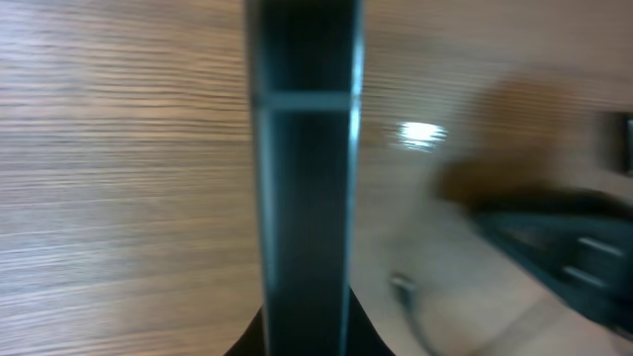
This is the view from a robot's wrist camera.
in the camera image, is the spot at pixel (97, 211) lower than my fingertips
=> No.
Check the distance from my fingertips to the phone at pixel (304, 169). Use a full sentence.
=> The gap from the gripper tips to the phone at pixel (304, 169) is around 5.9 centimetres.
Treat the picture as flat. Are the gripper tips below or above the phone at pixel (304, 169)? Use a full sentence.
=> In the picture, the gripper tips are below the phone at pixel (304, 169).
